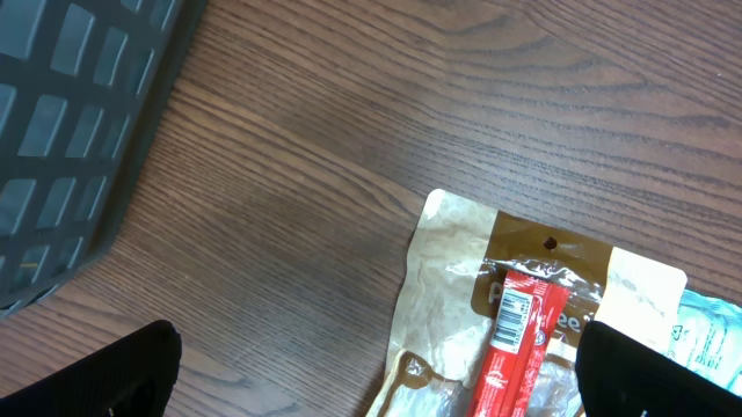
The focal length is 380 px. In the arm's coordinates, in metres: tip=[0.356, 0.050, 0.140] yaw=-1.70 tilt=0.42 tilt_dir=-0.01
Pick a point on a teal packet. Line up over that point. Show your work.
Teal packet: pixel (707, 330)
Spot straight below the gripper: (382, 253)
Offset right in the picture ≈ 0.189 m
Offset up in the picture ≈ -0.040 m
Picture right, in the arm's axes = (cos(yaw), sin(yaw)) = (cos(-1.70), sin(-1.70)) = (-0.129, -0.992)
Picture up, in the arm's axes = (-sin(yaw), cos(yaw)) = (0.992, -0.129)
Move = offset right · picture right + offset up · picture up = 0.189 · (-0.129, -0.992) + (-0.040) · (0.992, -0.129) = (-0.064, -0.182) m
Goal = tip + move = (0.356, 0.050) + (-0.064, -0.182) = (0.292, -0.132) m
Length of the move = √((-0.064)² + (-0.182)²) = 0.193 m
Lined up to begin with (within 0.02 m)? 0.193 ≥ 0.02, so no
